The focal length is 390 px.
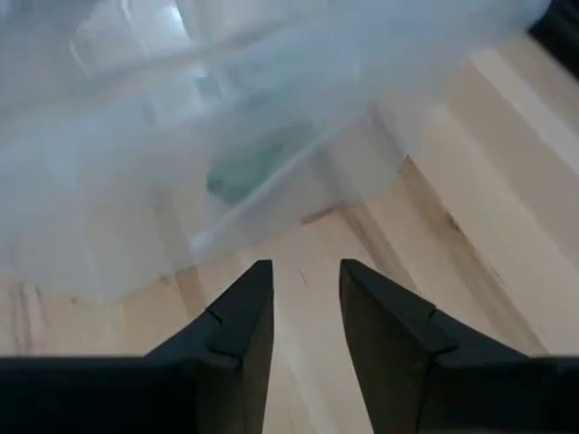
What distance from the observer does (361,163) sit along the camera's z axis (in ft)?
0.902

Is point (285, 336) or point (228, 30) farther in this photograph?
point (228, 30)

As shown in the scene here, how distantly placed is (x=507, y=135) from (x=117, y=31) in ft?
1.075

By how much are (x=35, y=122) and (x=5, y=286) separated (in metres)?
0.134

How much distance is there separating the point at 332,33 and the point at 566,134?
18.9cm

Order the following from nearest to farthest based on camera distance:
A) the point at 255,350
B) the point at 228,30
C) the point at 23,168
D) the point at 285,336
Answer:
the point at 255,350 < the point at 285,336 < the point at 23,168 < the point at 228,30

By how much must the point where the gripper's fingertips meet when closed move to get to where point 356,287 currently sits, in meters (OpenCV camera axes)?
(0.011, -0.003, -0.020)

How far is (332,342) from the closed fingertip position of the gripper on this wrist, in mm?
129

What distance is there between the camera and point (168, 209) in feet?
0.868

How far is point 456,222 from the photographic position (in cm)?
25.5

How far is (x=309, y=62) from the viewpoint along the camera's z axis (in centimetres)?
31.6

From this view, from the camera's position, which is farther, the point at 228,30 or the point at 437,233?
the point at 228,30

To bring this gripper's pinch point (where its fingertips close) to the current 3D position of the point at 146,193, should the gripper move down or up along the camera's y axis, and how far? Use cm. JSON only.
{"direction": "up", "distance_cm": 3.5}

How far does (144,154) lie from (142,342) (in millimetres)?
135

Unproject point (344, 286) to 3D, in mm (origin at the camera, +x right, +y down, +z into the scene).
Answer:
(14, 18, 102)

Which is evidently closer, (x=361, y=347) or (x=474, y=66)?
(x=361, y=347)

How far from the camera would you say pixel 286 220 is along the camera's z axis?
0.848 feet

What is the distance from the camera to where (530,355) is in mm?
221

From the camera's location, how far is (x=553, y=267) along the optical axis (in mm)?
241

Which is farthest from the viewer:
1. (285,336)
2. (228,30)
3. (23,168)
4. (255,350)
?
(228,30)

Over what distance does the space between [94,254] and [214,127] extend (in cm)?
12.4

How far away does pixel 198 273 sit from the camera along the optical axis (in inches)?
9.63

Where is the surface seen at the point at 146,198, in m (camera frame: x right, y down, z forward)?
(-0.100, -0.013, 0.269)

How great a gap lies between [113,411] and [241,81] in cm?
30.4

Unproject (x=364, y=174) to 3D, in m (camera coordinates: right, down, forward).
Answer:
(0.051, -0.029, 0.271)

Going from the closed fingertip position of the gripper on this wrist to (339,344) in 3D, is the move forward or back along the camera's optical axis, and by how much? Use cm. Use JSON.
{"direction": "forward", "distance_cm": 11.5}

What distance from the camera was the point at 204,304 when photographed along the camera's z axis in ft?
0.776
